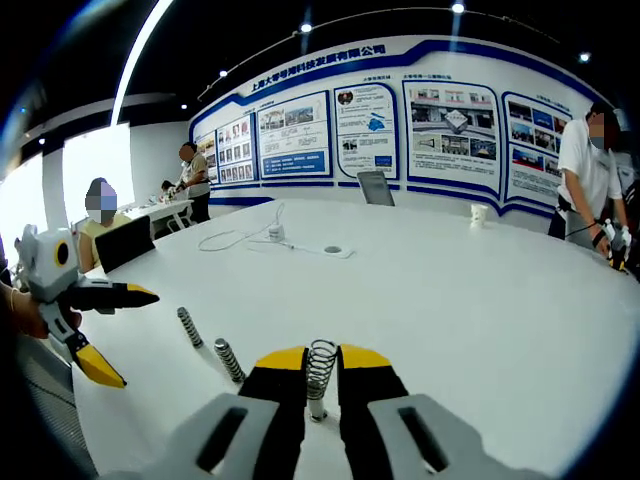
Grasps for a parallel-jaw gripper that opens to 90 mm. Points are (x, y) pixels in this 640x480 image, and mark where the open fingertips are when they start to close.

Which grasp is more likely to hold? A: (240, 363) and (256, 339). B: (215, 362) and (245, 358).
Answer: B

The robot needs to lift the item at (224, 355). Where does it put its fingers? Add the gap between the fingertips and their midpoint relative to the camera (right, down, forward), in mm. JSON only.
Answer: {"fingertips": [[214, 370], [246, 356]], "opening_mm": 37, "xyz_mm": [-91, 113, 167]}

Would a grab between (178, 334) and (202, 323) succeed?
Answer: Yes

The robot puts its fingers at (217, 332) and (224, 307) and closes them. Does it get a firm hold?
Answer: No

